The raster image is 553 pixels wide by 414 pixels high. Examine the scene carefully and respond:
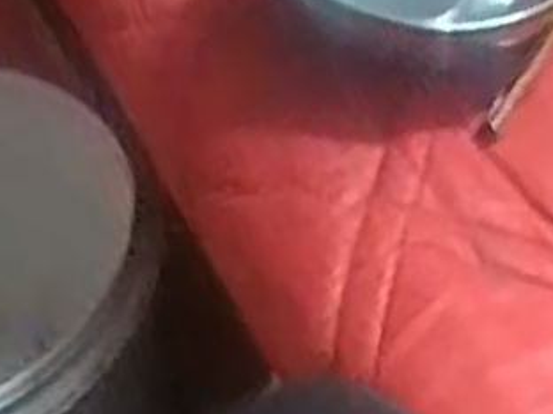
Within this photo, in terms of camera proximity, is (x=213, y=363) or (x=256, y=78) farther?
(x=213, y=363)

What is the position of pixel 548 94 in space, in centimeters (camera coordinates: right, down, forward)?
(10.8, -4.5, 50.9)

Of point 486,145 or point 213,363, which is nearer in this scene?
point 486,145

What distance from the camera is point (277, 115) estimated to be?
20.37 inches

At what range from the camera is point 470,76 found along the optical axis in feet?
1.65

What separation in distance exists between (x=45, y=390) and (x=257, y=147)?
0.719ft

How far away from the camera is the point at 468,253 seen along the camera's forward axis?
1.509 ft

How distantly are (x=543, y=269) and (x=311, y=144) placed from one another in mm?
106

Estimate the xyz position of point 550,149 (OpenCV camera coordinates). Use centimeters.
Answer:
(10.4, -2.2, 49.2)

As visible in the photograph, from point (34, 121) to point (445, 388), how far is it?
1.688 ft

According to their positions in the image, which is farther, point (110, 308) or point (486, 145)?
point (110, 308)

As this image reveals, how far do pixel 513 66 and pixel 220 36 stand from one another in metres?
0.12

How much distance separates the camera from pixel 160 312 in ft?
2.13

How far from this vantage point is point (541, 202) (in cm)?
47.5

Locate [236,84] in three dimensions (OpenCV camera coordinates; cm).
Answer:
(-1.6, -5.0, 53.1)

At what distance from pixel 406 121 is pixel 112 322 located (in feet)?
0.73

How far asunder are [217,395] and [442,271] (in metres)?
0.26

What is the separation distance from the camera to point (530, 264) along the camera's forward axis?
45.6cm

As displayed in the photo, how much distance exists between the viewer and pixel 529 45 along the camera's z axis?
0.51 metres

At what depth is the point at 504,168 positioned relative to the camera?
488 mm

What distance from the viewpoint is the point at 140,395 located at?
2.231ft
